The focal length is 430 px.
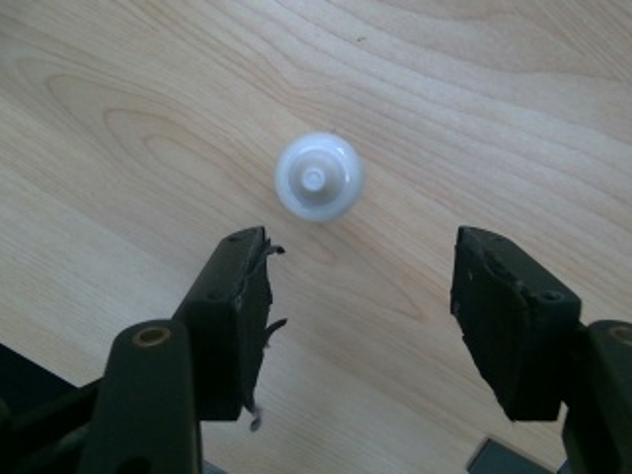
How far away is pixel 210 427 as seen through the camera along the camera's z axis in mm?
217

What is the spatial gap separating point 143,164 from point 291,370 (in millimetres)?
119

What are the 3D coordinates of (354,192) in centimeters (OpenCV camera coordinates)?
(1.3, -1.5, 14.3)

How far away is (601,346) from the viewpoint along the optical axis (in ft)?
0.211

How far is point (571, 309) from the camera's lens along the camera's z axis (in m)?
0.069

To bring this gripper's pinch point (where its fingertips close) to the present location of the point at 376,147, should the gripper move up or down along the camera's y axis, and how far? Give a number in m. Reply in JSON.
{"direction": "up", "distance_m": 0.046}

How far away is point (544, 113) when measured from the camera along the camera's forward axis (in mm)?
183

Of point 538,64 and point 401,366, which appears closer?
point 538,64

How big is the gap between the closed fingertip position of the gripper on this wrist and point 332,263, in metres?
0.088

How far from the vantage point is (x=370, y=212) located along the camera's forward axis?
19.5 cm

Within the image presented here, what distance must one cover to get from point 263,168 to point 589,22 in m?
0.152

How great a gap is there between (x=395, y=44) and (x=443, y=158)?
0.053 m

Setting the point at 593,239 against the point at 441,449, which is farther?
the point at 441,449

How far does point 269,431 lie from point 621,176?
20.3 centimetres

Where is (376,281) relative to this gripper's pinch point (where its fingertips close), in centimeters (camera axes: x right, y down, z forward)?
(1.6, 1.4, 8.7)

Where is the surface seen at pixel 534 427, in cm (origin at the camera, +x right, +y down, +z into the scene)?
(10.6, 9.3, 20.5)

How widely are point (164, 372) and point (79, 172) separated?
0.566 feet

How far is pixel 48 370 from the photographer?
0.715 ft

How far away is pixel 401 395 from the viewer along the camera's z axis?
207 millimetres

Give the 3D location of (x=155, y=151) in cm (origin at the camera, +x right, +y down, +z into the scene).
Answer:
(-7.3, -3.9, 19.7)

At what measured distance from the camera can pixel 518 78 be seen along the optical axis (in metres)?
0.182

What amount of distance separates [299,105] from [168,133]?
6.0 centimetres

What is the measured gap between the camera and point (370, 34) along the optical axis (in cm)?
18.3

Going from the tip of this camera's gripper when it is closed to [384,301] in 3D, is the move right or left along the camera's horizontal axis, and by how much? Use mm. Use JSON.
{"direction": "right", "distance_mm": 20}
